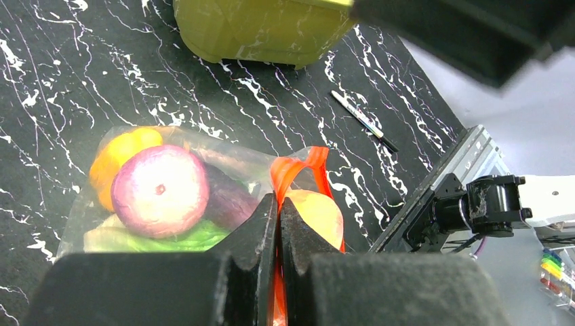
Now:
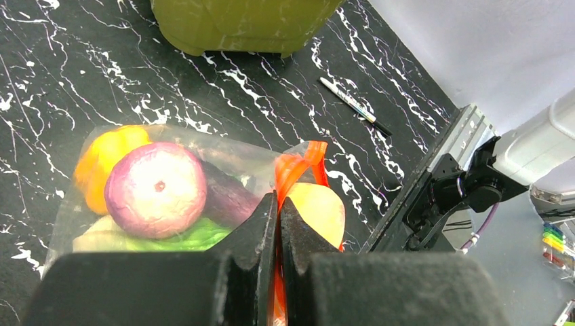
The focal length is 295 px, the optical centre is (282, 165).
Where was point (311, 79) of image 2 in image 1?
[323, 92]
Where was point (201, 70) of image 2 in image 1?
[217, 77]
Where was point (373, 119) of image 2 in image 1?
[381, 134]
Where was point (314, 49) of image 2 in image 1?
[327, 63]
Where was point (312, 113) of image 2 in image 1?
[321, 125]
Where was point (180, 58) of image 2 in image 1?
[198, 64]
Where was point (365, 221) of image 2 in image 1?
[365, 235]
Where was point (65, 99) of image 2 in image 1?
[87, 98]
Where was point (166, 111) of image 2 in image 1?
[181, 115]
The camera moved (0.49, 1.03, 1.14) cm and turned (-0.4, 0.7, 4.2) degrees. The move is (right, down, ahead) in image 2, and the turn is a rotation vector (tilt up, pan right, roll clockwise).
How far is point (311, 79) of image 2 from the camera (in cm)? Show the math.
Match in image 1: (323, 92)
Lens distortion: small
Corrected for the turn = (323, 92) rotated by (0.4, -0.7, -4.2) degrees = (314, 87)
Shift in y = 87 - 79 = 8 px, too small to triangulate
Depth by eye ≈ 49.1 cm
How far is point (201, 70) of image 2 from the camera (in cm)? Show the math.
Match in image 1: (217, 77)
Lens distortion: small
Corrected for the turn = (217, 77) rotated by (0.4, -0.7, -4.2) degrees = (207, 80)
Shift in y = 80 - 70 = 10 px
Pixels from centre = 80 - 165 = -85 px
Depth = (focal length × move down - pixels from centre × move ahead) / shift = (295 × 1.03 - (-85) × 1.14) / 10 = (303.85 - (-96.9)) / 10 = 400.75 / 10 = 40.1 cm
